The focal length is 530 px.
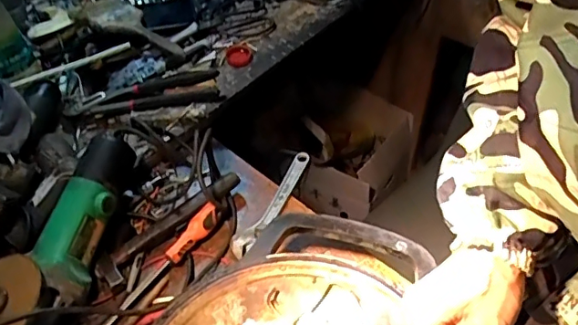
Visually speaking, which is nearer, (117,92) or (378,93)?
(117,92)

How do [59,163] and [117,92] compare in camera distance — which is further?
[117,92]

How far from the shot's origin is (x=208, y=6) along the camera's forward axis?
0.940 metres

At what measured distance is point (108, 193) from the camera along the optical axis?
60.6 cm

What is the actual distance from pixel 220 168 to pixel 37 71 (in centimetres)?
32.0

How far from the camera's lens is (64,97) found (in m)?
0.811

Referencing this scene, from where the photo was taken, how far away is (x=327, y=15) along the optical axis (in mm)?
944

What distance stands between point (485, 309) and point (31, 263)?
0.434 meters

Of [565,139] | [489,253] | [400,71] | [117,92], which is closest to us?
[565,139]

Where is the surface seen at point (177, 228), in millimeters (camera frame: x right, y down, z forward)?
(-142, 84, 668)

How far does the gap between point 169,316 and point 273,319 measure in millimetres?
101

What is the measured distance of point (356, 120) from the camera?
4.833ft

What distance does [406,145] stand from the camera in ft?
4.798

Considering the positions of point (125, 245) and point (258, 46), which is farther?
point (258, 46)

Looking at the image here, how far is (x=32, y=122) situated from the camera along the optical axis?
0.702 m

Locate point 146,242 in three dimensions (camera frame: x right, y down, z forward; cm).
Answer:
(-17.6, 9.8, 64.6)

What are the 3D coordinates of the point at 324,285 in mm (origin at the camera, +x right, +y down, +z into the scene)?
(35, 122, 523)

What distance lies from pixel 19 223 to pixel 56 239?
0.087 metres

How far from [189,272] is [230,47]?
0.413 meters

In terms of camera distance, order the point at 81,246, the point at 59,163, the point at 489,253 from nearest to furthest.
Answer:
the point at 489,253 < the point at 81,246 < the point at 59,163

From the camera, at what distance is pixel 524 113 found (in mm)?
336

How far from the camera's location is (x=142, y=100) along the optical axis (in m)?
0.774

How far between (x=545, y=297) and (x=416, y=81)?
98.8cm
